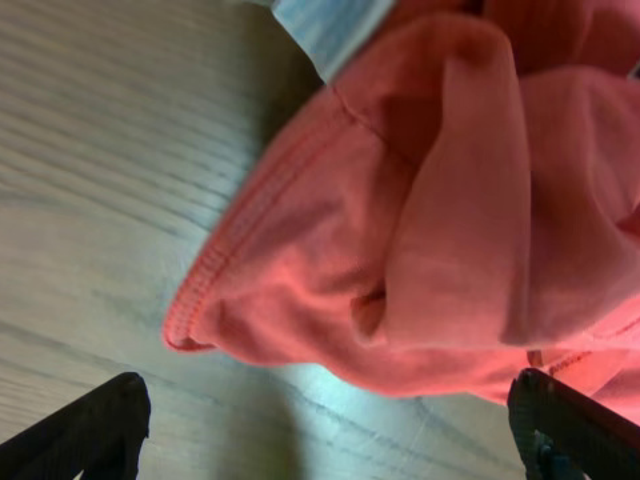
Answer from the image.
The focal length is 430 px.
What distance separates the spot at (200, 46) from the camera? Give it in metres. 0.15 metres.
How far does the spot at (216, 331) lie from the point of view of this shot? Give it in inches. 6 inches.
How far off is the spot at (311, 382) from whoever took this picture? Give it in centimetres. 20 centimetres.
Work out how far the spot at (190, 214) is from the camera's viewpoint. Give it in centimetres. 17 centimetres.
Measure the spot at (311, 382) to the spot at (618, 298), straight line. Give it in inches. 5 inches.
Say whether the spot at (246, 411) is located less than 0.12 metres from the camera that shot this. No.
